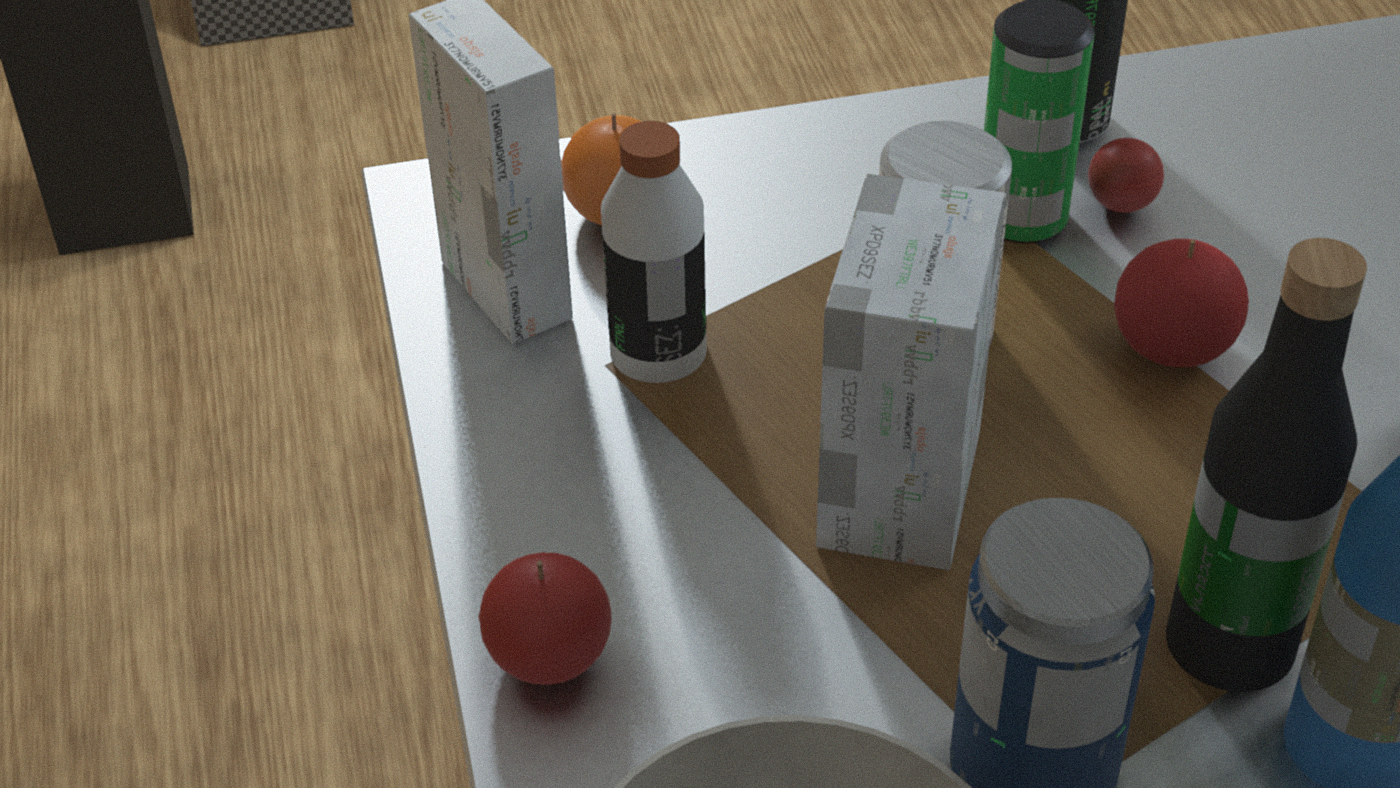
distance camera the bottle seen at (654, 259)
About 103.5 centimetres
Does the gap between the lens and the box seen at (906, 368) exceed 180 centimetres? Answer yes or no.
No
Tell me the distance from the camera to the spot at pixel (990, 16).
About 270.9 centimetres
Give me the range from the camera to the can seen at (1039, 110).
About 110.4 centimetres
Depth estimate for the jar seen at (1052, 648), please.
About 80.2 centimetres
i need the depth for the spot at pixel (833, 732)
About 86.7 centimetres
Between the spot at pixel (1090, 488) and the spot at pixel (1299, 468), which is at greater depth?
The spot at pixel (1090, 488)
